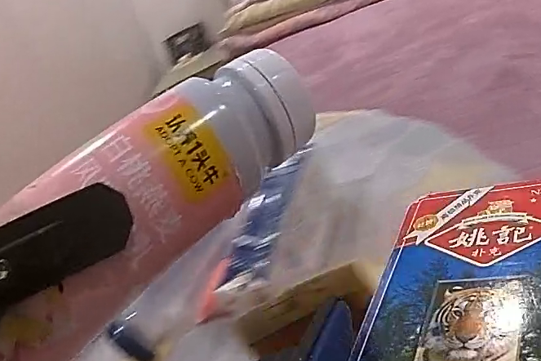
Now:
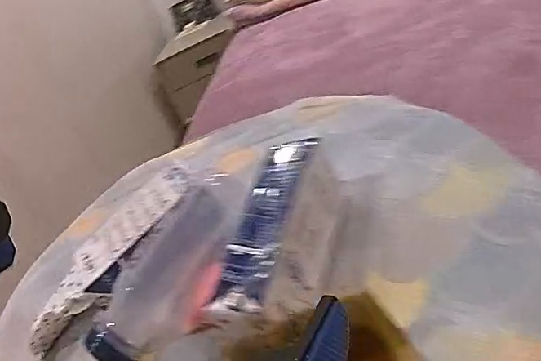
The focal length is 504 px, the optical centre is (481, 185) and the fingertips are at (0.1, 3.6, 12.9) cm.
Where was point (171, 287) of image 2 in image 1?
[184, 284]
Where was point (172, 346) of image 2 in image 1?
[186, 336]
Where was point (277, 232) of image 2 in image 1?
[277, 224]
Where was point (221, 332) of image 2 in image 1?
[230, 315]
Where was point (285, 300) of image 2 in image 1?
[286, 279]
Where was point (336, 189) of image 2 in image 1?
[329, 191]
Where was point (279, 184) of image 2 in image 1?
[276, 187]
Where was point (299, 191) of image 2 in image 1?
[295, 192]
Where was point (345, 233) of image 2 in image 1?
[339, 226]
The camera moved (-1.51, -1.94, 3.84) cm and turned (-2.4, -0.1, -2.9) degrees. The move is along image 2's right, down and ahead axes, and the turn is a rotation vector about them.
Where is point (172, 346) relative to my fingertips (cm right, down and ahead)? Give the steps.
Same point in image 1: (186, 336)
Lens distortion: too large to triangulate
Depth ≈ 27.1 cm
Right of the camera ≈ -20.2 cm
Down from the camera ≈ 10.5 cm
Offset = (right, down, depth) - fingertips = (-20.2, 10.5, 27.1) - (0.1, 3.6, 12.9) = (-20.3, 6.9, 14.2) cm
Is that point where the fingertips would close? no
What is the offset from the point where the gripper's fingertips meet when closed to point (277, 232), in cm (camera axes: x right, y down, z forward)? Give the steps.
Same point in image 1: (277, 224)
Lens distortion: large, but it has little effect on this depth
Corrected for the turn = (277, 224) rotated by (2.4, 0.1, 2.9) degrees = (277, 192)
Parallax in y = 192 - 232 = -40 px
Pixels from centre = 192 - 185 = 7 px
Depth = (focal length × move down - pixels from centre × move ahead) / parallax = (504 × (-1.94) - 7 × 3.84) / (-40) = (-977.76 - 26.88) / (-40) = -1004.64 / (-40) = 25.1 cm
Right of the camera ≈ -10.8 cm
Down from the camera ≈ 2.5 cm
Offset = (right, down, depth) - fingertips = (-10.8, 2.5, 25.1) - (0.1, 3.6, 12.9) = (-10.9, -1.1, 12.2) cm
Is that point where the fingertips would close? no
